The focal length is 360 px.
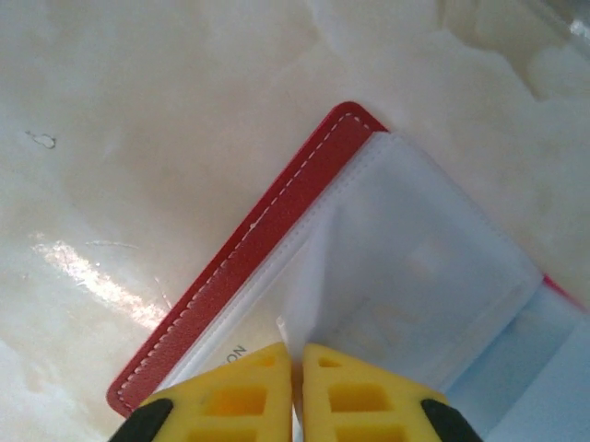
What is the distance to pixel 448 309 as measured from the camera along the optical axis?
10.3cm

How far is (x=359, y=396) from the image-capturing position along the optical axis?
0.072 meters

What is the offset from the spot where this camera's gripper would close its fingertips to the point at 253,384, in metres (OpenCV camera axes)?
(-0.009, -0.004, -0.023)

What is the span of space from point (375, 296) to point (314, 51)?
0.225ft

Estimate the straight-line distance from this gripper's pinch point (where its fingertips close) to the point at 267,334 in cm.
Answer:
1.2

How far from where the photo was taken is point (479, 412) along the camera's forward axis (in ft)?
0.349

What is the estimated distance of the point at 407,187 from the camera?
100 millimetres

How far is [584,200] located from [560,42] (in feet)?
0.147

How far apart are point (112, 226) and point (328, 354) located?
6.5cm

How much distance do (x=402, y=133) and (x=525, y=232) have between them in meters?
0.046

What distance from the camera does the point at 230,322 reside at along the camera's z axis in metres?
0.100

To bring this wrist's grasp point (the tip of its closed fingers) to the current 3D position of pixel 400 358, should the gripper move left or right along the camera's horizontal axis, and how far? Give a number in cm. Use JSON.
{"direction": "right", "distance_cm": 3.0}

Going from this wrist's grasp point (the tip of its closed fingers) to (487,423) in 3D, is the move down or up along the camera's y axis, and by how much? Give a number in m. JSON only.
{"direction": "down", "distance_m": 0.024}

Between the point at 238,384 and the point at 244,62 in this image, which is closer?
the point at 238,384

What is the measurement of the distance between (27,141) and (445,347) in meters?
0.127

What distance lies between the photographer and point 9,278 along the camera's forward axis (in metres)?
0.096

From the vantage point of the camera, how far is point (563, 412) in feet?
0.355

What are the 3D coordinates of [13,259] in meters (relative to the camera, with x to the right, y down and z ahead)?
(-0.075, 0.009, 0.095)

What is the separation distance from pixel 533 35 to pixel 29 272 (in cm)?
15.1

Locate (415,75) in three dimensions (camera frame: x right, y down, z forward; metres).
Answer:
(0.033, -0.040, 0.098)

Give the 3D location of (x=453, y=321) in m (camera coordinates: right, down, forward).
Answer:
(0.045, 0.028, 0.104)

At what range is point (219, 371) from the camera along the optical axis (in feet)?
0.243

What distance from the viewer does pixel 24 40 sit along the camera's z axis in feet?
0.296

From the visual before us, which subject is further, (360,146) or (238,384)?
(360,146)
